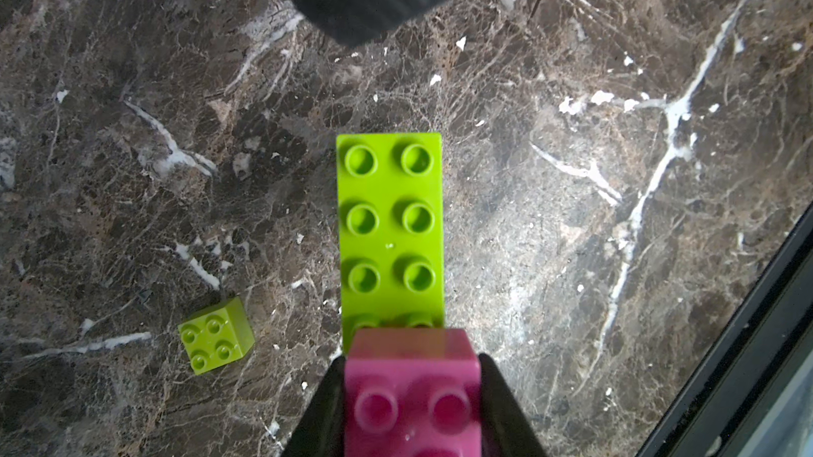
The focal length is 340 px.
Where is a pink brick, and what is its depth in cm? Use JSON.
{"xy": [411, 368], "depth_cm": 7.3}
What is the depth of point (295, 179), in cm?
22.5
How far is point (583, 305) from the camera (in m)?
0.233
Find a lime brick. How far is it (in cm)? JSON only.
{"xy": [216, 334], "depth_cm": 20.4}
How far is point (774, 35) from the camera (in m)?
0.229
